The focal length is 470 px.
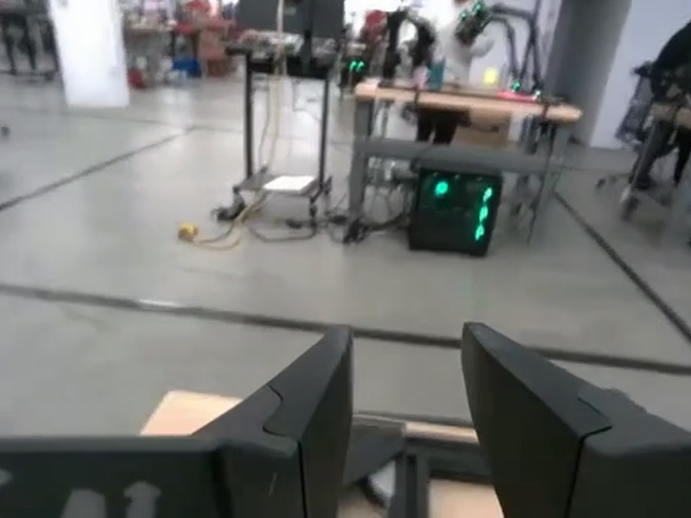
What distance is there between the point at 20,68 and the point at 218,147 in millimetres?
3172

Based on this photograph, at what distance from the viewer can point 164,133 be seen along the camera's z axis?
4.597 meters

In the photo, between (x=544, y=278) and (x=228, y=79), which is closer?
(x=544, y=278)

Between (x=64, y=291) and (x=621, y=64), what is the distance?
5.184 m

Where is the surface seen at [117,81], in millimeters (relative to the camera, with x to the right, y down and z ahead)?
(-2521, -1967, 5245)

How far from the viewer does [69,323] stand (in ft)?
6.043

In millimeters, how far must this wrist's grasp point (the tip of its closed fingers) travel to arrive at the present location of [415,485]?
200

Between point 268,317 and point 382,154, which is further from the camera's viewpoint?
point 382,154

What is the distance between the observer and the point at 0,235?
2.458 m

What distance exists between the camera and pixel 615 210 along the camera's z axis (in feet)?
11.761

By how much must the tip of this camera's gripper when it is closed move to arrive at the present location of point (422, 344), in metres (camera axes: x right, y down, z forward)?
(0.295, 0.323, 1.746)

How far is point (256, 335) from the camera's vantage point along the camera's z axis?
6.055ft

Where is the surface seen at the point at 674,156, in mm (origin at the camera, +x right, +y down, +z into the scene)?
(2393, -749, 3280)

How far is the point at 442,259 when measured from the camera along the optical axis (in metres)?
2.578

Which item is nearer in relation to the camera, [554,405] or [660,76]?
[554,405]

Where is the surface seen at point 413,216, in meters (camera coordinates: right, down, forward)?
(0.381, -0.235, 2.582)

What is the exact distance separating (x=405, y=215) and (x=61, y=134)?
330.9 cm

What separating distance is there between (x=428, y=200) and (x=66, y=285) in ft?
5.861

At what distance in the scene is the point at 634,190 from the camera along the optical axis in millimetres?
3430

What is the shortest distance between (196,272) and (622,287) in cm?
220.1

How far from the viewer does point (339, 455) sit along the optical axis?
8.3 centimetres

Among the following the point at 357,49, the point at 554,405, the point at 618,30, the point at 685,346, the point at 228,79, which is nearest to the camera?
the point at 554,405

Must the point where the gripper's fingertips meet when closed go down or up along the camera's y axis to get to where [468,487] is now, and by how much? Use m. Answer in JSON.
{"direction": "down", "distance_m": 0.122}

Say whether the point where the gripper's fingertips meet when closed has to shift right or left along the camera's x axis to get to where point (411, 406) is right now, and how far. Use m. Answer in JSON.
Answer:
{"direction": "right", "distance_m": 0.205}

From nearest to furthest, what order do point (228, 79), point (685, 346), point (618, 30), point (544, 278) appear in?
point (685, 346)
point (544, 278)
point (618, 30)
point (228, 79)

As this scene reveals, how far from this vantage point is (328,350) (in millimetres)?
90

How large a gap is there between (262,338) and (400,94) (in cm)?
147.2
